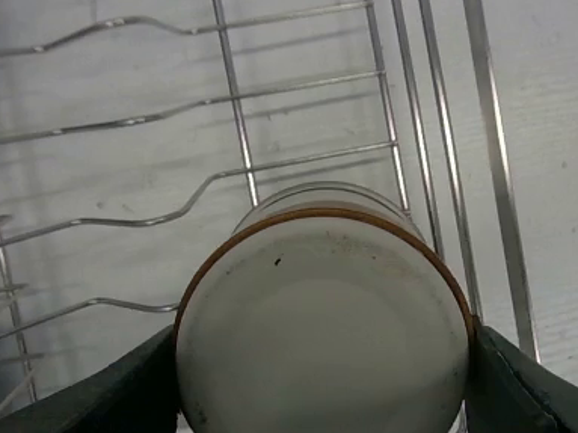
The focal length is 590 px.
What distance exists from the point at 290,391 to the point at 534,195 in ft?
0.622

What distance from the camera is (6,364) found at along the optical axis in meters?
0.280

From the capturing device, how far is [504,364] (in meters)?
0.107

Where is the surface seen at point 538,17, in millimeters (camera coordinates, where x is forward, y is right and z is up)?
(269, 115, 93)

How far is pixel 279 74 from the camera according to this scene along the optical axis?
27.8cm

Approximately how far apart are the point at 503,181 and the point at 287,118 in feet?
0.341

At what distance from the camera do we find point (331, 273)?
4.67 inches

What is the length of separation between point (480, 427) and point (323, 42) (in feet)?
0.663

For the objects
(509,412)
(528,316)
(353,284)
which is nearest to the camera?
(509,412)

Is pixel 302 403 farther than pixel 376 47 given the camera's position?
No

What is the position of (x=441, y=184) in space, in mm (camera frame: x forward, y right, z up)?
(269, 71, 15)

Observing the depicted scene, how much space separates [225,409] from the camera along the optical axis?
4.89 inches

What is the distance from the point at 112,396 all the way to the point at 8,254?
203 millimetres

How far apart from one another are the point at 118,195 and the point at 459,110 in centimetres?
16.2

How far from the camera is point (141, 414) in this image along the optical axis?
12.0 cm

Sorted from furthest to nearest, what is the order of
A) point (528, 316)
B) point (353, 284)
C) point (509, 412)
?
point (528, 316)
point (353, 284)
point (509, 412)

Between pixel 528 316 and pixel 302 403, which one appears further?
pixel 528 316

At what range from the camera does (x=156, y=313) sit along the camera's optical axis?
27.8cm

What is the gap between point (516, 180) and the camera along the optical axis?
0.266 m

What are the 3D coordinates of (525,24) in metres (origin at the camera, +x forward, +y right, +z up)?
(0.269, 0.110, 0.089)

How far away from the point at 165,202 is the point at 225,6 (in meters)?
0.093

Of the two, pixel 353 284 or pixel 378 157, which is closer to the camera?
pixel 353 284

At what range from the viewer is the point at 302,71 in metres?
0.277
